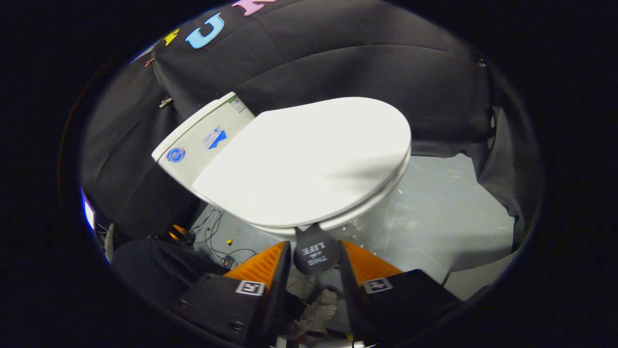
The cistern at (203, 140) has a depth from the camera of 36 cm.
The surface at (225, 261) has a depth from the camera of 71 cm.
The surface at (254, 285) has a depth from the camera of 6 cm.
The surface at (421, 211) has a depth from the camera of 51 cm.
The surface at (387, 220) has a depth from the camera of 55 cm.
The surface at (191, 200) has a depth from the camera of 105 cm.
